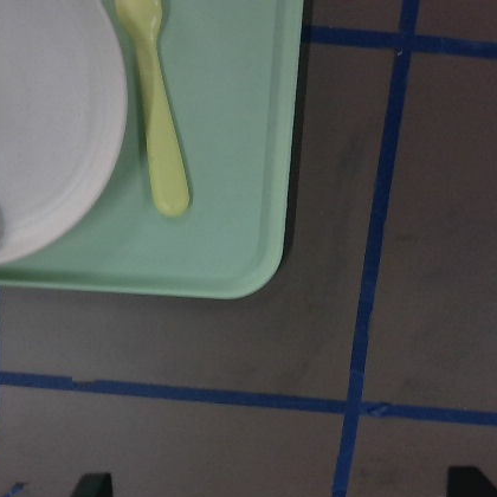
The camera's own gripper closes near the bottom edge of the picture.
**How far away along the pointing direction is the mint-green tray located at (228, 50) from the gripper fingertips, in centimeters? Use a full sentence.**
Measured along the approach axis, the fingertips are short of the mint-green tray located at (228, 50) by 18.6 centimeters.

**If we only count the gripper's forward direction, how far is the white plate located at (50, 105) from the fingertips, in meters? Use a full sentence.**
In the gripper's forward direction, the gap from the tips to the white plate located at (50, 105) measures 0.182 meters.

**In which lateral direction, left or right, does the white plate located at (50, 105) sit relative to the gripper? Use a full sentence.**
Aligning the TCP with the white plate located at (50, 105) requires a shift to the left.

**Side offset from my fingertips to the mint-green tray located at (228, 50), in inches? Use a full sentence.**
The lateral move that lines the hand up with the mint-green tray located at (228, 50) is 0.7 inches to the left.

